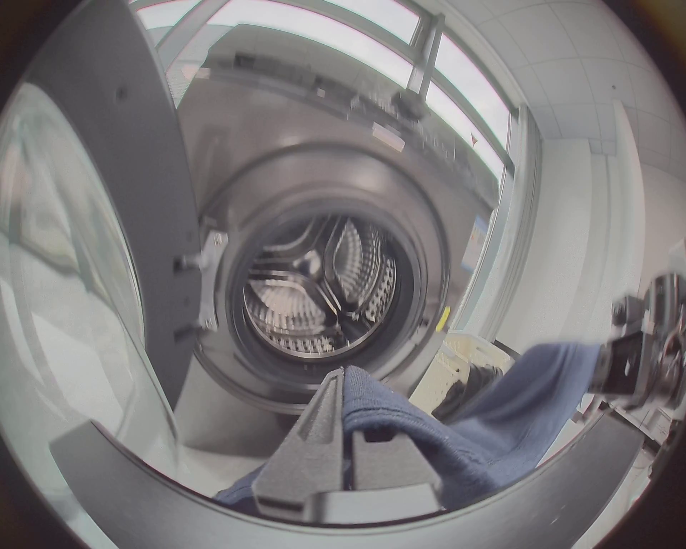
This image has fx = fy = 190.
what is the distance from camera to the spot at (503, 257) minus the distance to the spot at (431, 406)
(a) 19.6 in
(b) 33.8 in
(c) 58.3 in
(b)
How far does the camera sit from the spot at (195, 416)?
(a) 14.1 in
(b) 32.5 in
(c) 9.3 in
(d) 21.4 in
(c)
Is the spot at (504, 278) nearer than 20 in to the camera or not?
(a) Yes
(b) No
(b)
Give me the depth of the spot at (335, 252).
(a) 21.9 in
(b) 30.9 in
(a)
Where along the depth axis is the spot at (370, 163), counting from the camera?
(a) 33.6 in
(b) 64.5 in
(c) 17.5 in
(d) 9.1 in
(d)
